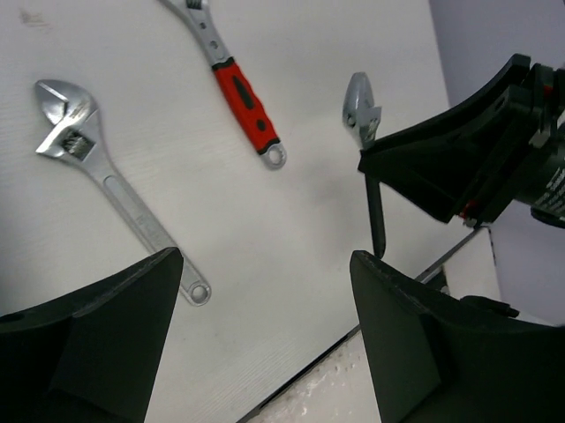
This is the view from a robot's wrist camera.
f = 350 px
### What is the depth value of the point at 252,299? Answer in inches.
15.7 inches

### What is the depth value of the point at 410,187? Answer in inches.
10.3 inches

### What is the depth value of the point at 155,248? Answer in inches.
13.1 inches

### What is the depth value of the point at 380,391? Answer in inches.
4.4 inches

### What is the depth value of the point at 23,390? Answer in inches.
2.4 inches

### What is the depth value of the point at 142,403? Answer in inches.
4.3 inches

